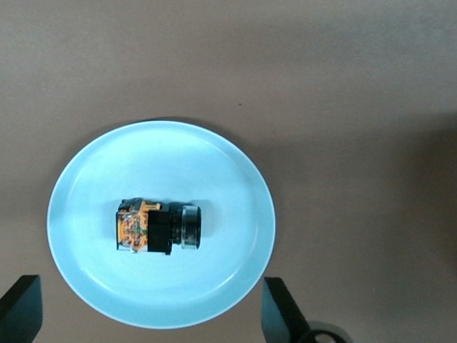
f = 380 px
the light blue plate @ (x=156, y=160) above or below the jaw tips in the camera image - above
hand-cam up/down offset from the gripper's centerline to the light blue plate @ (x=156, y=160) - 45mm up
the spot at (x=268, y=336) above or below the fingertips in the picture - below
